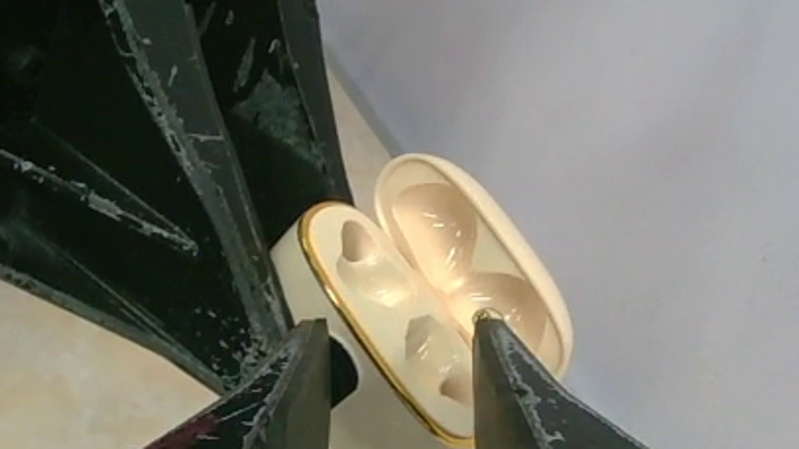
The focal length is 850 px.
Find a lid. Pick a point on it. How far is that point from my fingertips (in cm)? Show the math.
Where the fingertips would meet: pixel (402, 338), depth ≈ 14.9 cm
Lid: pixel (451, 229), depth ≈ 16.6 cm
Forward = object depth - fingertip depth = 16.6 - 14.9 = 1.7 cm
Right of the fingertips ≈ 0.9 cm
Down from the fingertips ≈ -1.9 cm
Straight-line distance = sqrt(forward^2 + right^2 + down^2) = sqrt(1.7^2 + 0.9^2 + (-1.9)^2) = 2.7 cm
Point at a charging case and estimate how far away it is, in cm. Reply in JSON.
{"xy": [398, 274], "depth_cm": 16.1}
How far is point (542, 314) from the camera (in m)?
0.159
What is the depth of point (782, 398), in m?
0.570
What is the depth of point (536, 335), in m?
0.161
